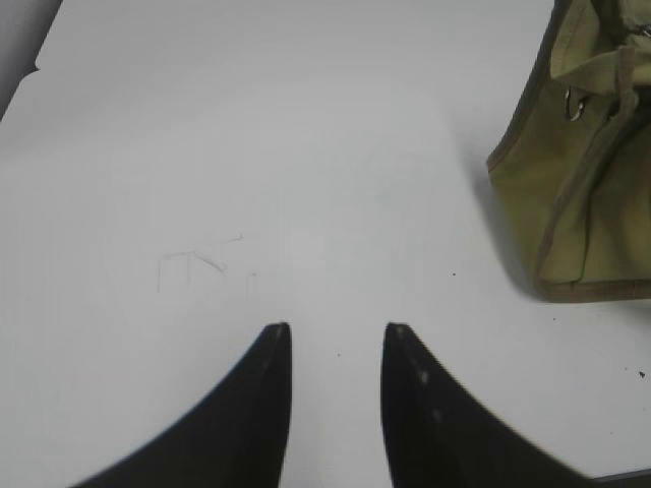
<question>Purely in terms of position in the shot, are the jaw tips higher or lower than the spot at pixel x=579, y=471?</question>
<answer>Higher</answer>
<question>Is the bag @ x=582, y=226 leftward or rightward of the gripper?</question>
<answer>Right</answer>
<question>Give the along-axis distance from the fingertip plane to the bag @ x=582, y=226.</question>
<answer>9.1in</answer>
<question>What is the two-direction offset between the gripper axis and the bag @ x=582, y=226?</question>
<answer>Right: 6.9in; down: 1.9in</answer>
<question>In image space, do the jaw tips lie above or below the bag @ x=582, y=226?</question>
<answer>Below</answer>
